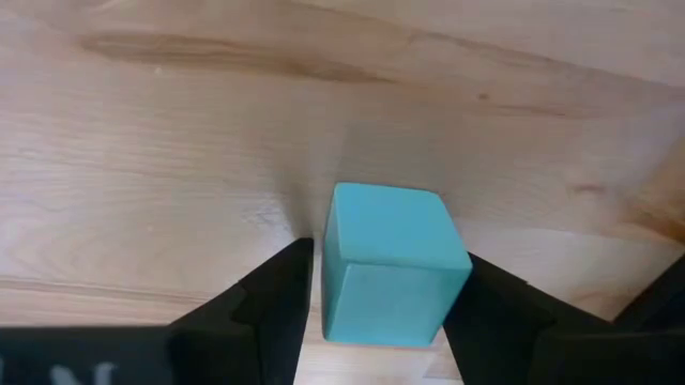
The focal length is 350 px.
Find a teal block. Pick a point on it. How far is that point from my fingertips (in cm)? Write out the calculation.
Where the fingertips would meet: at (375, 248), depth: about 10.9 cm
Teal block: at (391, 257), depth: about 7.4 cm
Forward = object depth - fingertip depth = 7.4 - 10.9 = -3.5 cm
Right of the fingertips: about 0.0 cm
Down from the fingertips: about -0.4 cm
Total distance = sqrt(forward^2 + right^2 + down^2) = sqrt((-3.5)^2 + 0.0^2 + (-0.4)^2) = 3.5 cm
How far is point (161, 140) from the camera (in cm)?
8.3
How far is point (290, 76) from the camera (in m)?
0.076
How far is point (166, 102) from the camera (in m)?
0.078
